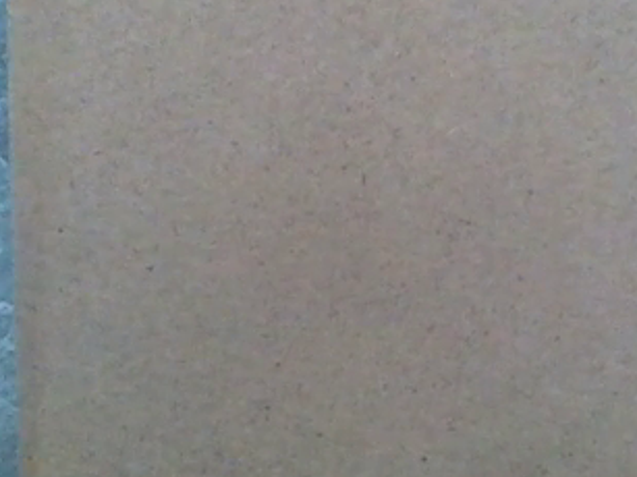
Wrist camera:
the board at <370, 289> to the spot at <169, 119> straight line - 0.031 metres
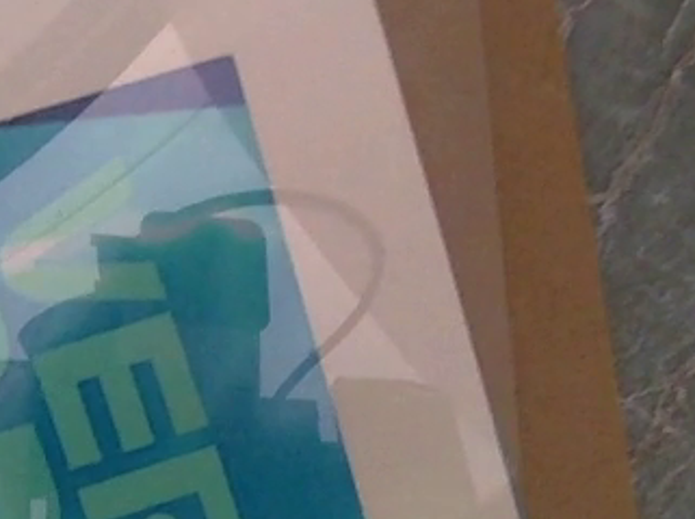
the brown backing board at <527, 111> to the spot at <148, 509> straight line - 0.092 metres
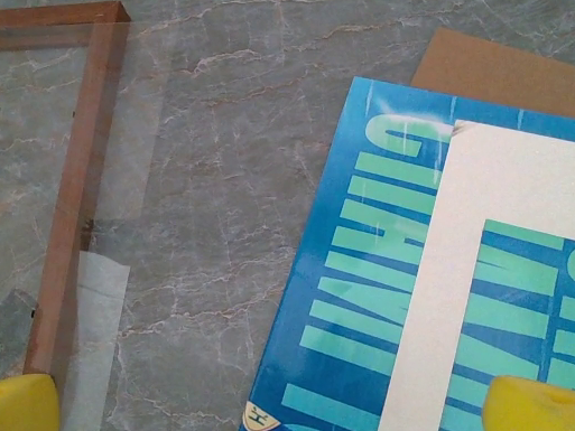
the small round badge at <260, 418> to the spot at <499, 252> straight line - 0.139 metres
